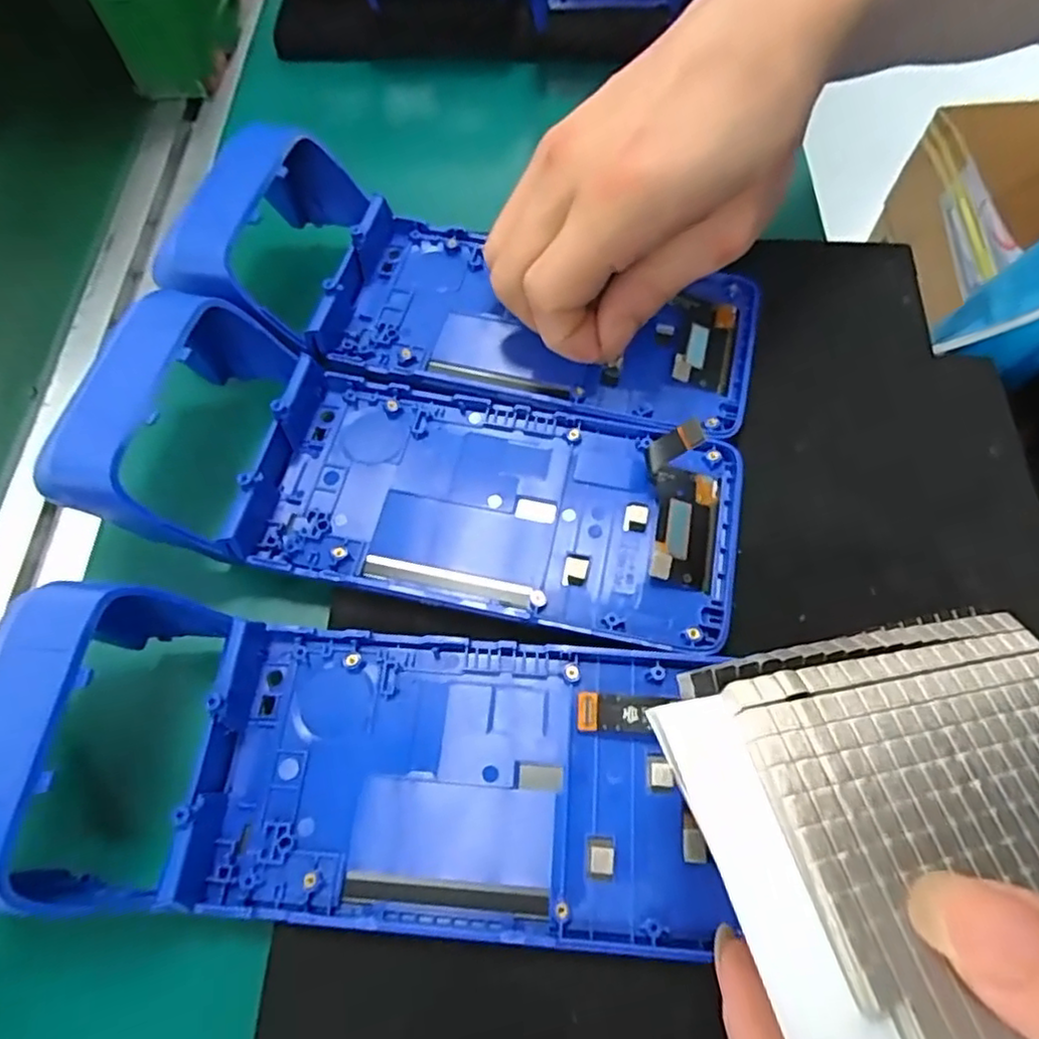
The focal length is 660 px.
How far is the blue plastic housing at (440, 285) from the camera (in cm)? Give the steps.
Endpoints: (180, 212), (745, 399)
Actual size: about 23.5 cm
Apparent size = sqrt((745 - 180)^2 + (399 - 212)^2) = 595 px
Depth = focal length * actual size / apparent size = 660 * 23.5 / 595 = 26.1 cm
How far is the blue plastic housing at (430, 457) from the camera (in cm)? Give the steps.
Endpoints: (75, 390), (733, 577)
Actual size: about 22.6 cm
Apparent size = sqrt((733 - 75)^2 + (577 - 390)^2) = 684 px
Depth = focal length * actual size / apparent size = 660 * 22.6 / 684 = 21.8 cm
